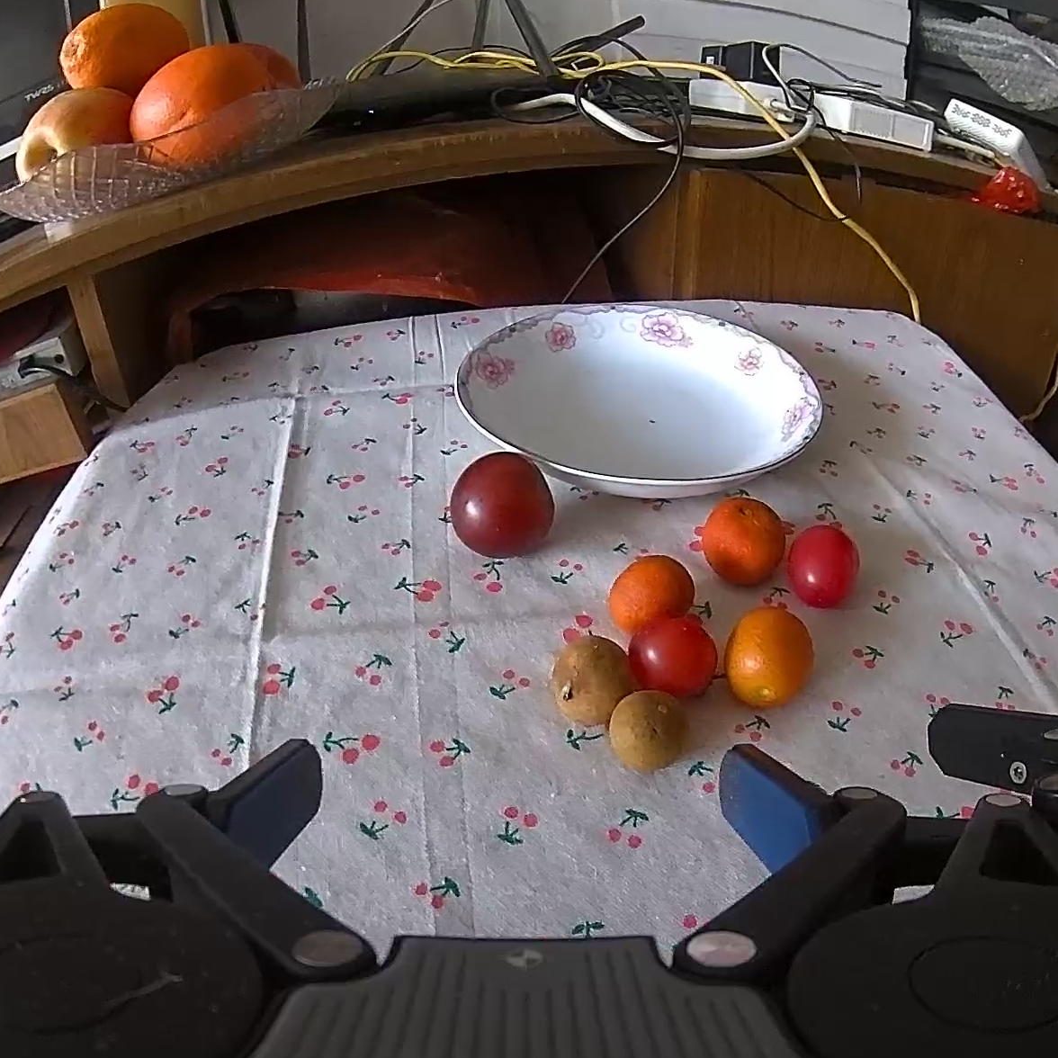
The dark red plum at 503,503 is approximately 42 mm in width.
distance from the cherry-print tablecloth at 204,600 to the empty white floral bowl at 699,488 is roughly 211 mm
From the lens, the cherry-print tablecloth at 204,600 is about 259 mm away.
